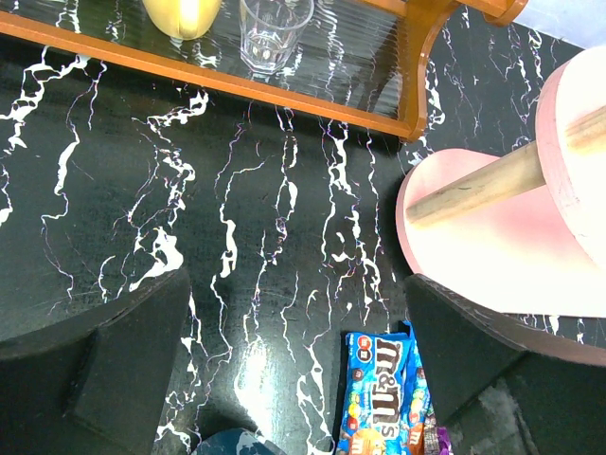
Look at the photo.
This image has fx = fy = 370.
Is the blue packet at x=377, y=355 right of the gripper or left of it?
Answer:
Right
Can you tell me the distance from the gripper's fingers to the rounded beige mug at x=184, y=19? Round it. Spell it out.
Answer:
Twenty-eight centimetres
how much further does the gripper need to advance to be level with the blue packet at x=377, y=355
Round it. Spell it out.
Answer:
Five centimetres
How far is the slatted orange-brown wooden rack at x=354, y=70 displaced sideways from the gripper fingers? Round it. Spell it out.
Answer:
Six centimetres to the right
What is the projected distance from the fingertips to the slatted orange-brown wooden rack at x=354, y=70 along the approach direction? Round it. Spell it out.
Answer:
Thirty-four centimetres
